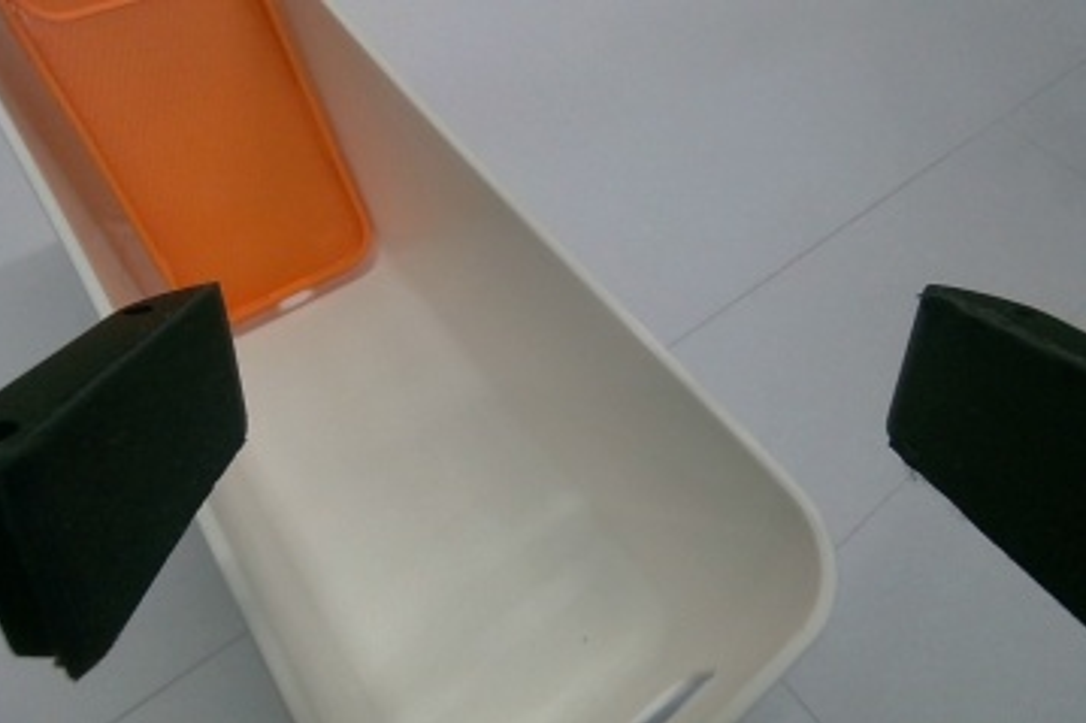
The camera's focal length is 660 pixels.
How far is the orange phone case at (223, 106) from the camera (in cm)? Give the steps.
Physical size: about 7.4 cm
Edge pixels: (106, 178), (294, 63)
Size in pixels = sqrt((294 - 106)^2 + (178 - 63)^2) = 220 px
Distance = focal length * physical size / size in pixels = 660 * 7.4 / 220 = 22.2 cm
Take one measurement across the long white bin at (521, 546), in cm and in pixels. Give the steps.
Physical size: about 9.7 cm
Edge pixels: (247, 617), (592, 282)
Size in pixels = sqrt((592 - 247)^2 + (617 - 282)^2) = 481 px
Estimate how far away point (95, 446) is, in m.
0.063
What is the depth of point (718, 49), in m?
0.360
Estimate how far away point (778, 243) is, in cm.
29.0
